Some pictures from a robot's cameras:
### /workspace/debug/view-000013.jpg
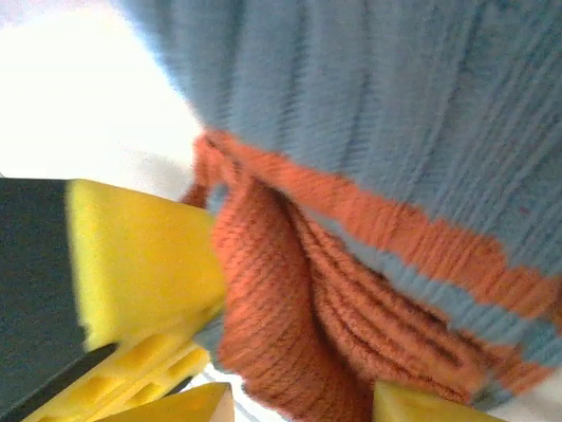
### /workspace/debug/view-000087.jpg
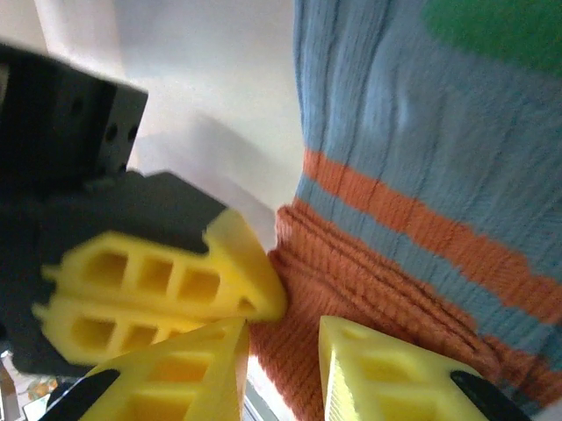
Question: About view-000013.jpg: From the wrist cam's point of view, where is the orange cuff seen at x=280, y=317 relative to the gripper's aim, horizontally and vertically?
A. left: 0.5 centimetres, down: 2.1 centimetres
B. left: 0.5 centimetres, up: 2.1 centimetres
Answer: B

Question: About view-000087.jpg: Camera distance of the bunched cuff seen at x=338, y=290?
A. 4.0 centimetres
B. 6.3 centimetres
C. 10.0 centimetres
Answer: C

